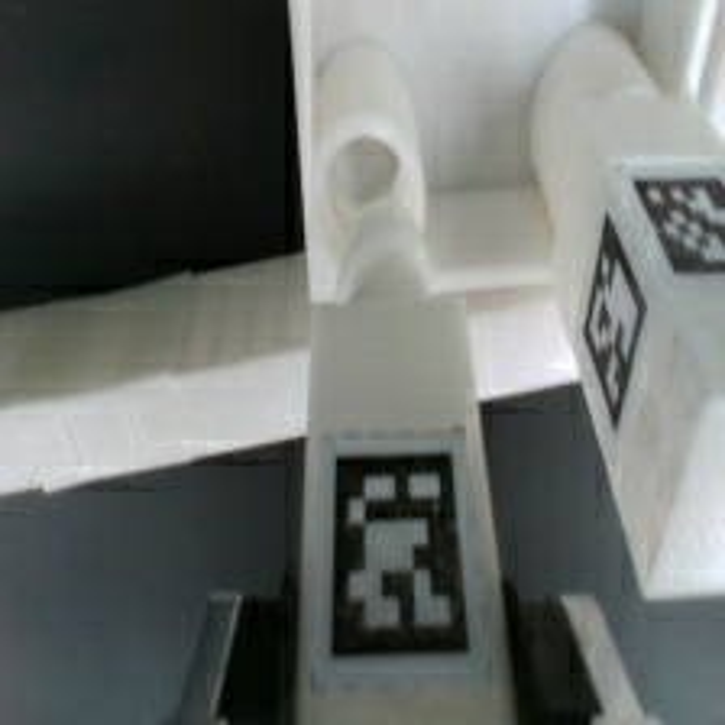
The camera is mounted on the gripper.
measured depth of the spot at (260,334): 16 centimeters.
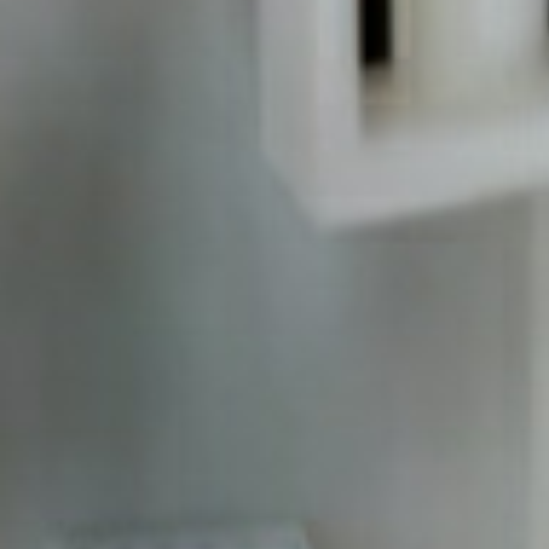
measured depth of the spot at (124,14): 10 centimeters.
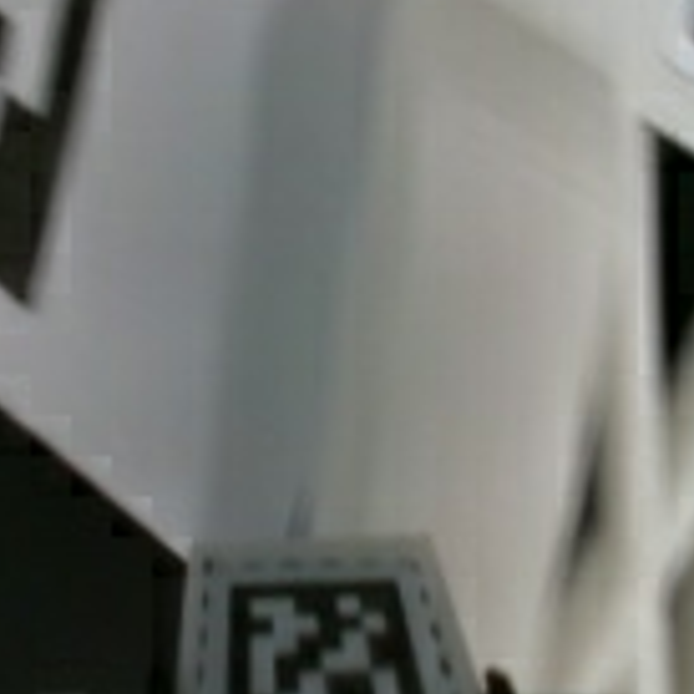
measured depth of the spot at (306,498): 15 centimeters.
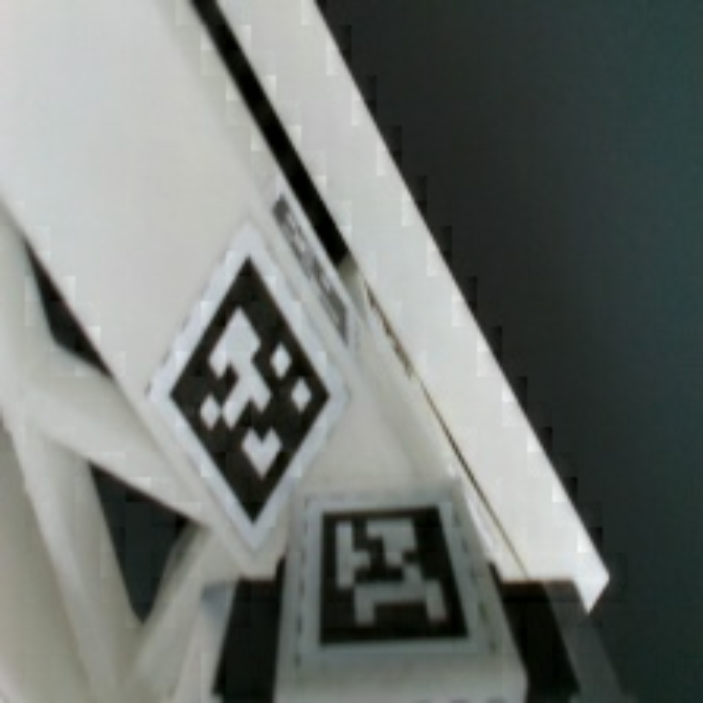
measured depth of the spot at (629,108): 18 centimeters.
